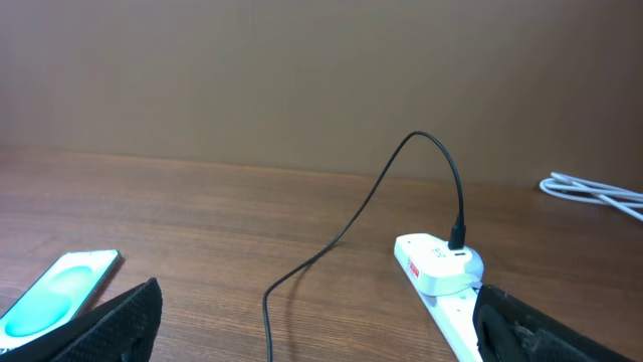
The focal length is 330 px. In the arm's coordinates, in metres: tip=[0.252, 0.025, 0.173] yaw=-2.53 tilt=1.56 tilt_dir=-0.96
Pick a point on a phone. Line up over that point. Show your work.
Phone: pixel (56, 297)
Going straight down, the gripper lands: below the image
Offset right in the image ≈ -0.261 m
Offset up in the image ≈ 0.172 m
Image right, in the arm's axes = (cos(yaw), sin(yaw)) = (cos(-2.53), sin(-2.53)) = (-0.819, -0.574)
Image up, in the arm's axes = (-sin(yaw), cos(yaw)) = (0.574, -0.819)
Move = offset right × image right + offset up × image up = -0.261 × (-0.819, -0.574) + 0.172 × (0.574, -0.819) = (0.312, 0.009) m
Goal = tip + move = (0.252, 0.025) + (0.312, 0.009) = (0.564, 0.034) m
Length of the move = √(0.312² + 0.009²) = 0.312 m
Lined up before the move (within 0.02 m)? 0.312 ≥ 0.02, so no
